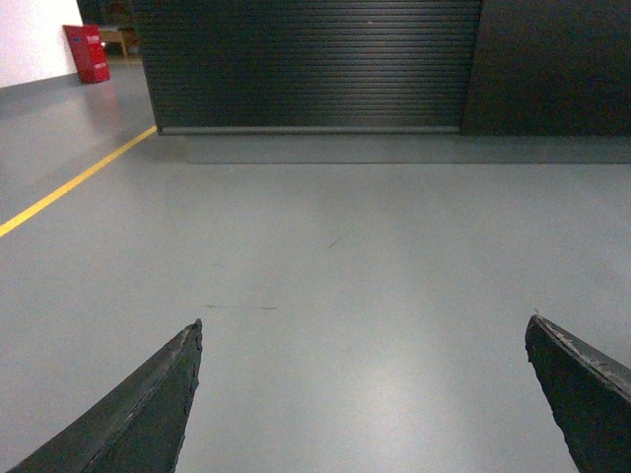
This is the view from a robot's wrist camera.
[request] Please tell me the depth of the surface at column 178, row 348 as seen from the camera. Report lengths in centimeters.
[reply] 8.6 centimeters
[request] Please tell me the depth of the surface at column 185, row 381 as seen from the camera. Report lengths in centimeters.
[reply] 8.8 centimeters
[request] Please tell me the depth of the surface at column 388, row 58 as seen from the camera. Report lengths in centimeters.
[reply] 153.6 centimeters
[request] Please tell me the depth of the surface at column 576, row 439 as seen from the camera. Report lengths in centimeters.
[reply] 8.0 centimeters
[request] Please tell me the depth of the surface at column 382, row 410 as seen from the camera. Report lengths in centimeters.
[reply] 74.0 centimeters
[request] Please tell me the depth of the surface at column 550, row 337 as seen from the camera. Report lengths in centimeters.
[reply] 8.8 centimeters
[request] Could you estimate how far the surface at column 335, row 354 is from the camera in centimeters?
[reply] 85.1 centimeters
